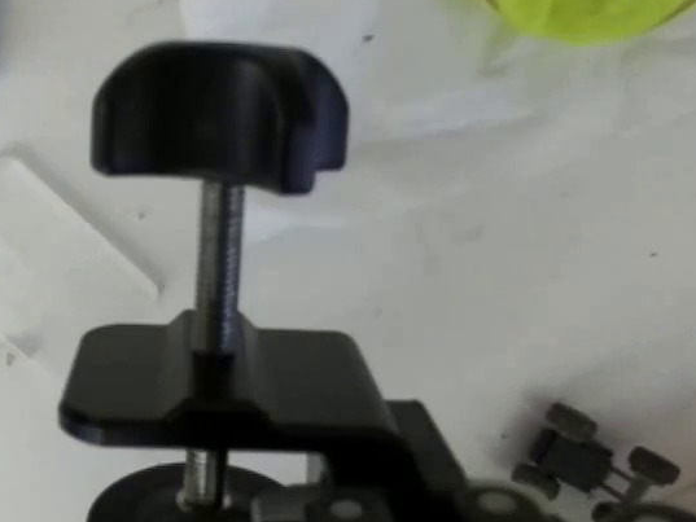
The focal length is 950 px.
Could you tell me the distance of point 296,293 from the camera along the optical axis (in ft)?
0.781

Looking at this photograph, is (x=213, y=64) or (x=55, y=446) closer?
(x=213, y=64)

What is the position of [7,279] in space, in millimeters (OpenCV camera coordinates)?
(-81, 4, 217)

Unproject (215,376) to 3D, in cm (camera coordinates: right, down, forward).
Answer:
(-2.1, 1.8, 14.7)

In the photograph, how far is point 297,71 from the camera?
13.4 centimetres

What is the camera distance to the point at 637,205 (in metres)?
0.258

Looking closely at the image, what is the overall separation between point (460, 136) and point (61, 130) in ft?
0.310

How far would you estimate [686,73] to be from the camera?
25.1cm

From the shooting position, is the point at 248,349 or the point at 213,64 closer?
the point at 213,64

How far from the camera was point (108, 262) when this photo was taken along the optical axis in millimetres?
223

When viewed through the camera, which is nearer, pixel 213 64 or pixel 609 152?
pixel 213 64

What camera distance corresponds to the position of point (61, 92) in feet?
0.691

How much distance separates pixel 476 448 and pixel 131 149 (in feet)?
0.526

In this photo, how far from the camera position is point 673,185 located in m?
0.259

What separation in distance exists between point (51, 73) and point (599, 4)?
113 millimetres

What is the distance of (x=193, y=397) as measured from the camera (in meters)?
0.140

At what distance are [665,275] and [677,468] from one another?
5.1cm

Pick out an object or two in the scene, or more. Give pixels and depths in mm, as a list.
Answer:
- tiny toy car (585,461): 260 mm
